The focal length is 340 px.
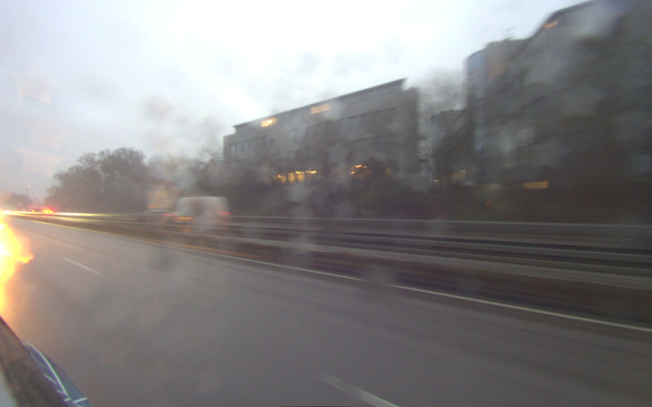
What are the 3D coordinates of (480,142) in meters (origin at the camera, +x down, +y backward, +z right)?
(-4.69, -27.12, 12.73)

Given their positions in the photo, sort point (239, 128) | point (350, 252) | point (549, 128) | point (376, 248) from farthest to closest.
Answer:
point (549, 128)
point (350, 252)
point (376, 248)
point (239, 128)

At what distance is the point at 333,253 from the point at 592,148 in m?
21.1

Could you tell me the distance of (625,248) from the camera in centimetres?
559

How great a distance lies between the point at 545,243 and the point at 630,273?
56.4 inches

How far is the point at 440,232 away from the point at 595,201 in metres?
17.4

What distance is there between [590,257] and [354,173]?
1240 inches

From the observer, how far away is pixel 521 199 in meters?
23.1

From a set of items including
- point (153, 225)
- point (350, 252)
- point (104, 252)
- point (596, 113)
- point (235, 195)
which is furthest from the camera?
point (235, 195)

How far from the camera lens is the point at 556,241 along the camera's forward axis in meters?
6.13

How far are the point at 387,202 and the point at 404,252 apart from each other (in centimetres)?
2123

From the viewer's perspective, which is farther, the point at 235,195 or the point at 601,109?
the point at 235,195

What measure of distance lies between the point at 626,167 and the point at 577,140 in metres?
3.00

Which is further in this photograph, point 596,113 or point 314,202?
point 314,202

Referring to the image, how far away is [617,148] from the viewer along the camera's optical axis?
68.8ft

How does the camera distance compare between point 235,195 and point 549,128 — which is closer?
point 549,128

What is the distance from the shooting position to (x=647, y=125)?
2069 centimetres

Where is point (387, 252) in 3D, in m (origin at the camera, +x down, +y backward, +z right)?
(1.15, -7.94, 1.56)

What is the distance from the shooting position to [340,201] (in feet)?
111

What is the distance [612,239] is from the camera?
5.45m

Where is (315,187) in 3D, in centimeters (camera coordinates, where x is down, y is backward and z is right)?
(-173, -3934, -63)

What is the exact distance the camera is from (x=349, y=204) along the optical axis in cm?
3330

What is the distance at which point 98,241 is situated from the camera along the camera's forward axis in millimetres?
16746
